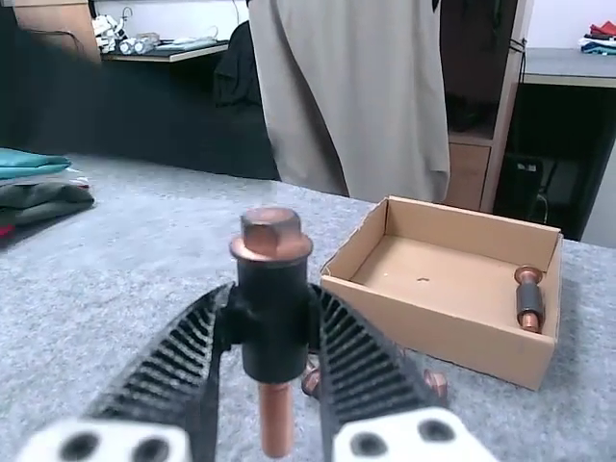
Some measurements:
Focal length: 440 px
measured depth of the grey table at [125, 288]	378 mm
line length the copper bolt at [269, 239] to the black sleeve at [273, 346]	32 mm
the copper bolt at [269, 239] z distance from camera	111 mm
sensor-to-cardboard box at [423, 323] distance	284 mm
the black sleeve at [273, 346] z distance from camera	121 mm
